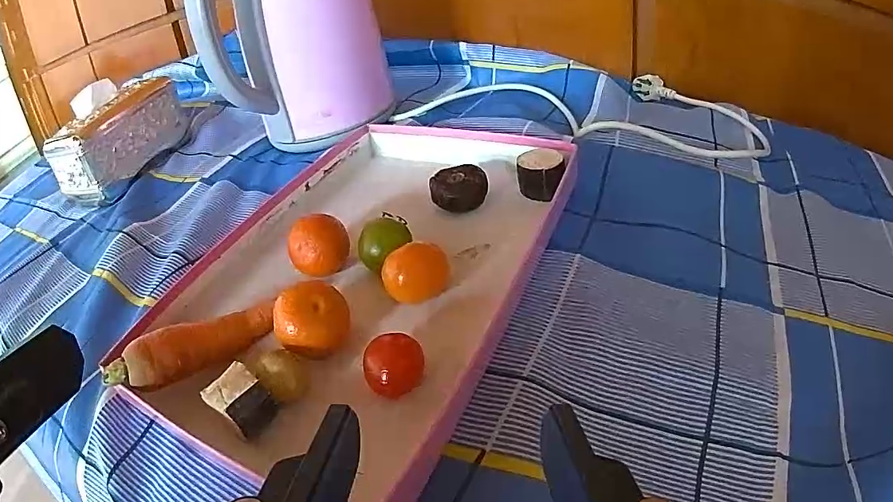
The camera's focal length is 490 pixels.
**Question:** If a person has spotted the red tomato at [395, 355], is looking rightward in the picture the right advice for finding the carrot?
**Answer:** no

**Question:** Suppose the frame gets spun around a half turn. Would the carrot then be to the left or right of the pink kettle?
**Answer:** right

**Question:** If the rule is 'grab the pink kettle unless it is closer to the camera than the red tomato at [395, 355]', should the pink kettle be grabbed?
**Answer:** yes

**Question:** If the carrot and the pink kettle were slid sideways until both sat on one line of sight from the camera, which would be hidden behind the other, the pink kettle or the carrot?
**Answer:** the pink kettle

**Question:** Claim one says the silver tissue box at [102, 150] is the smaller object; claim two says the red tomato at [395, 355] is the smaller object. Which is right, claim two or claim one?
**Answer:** claim two

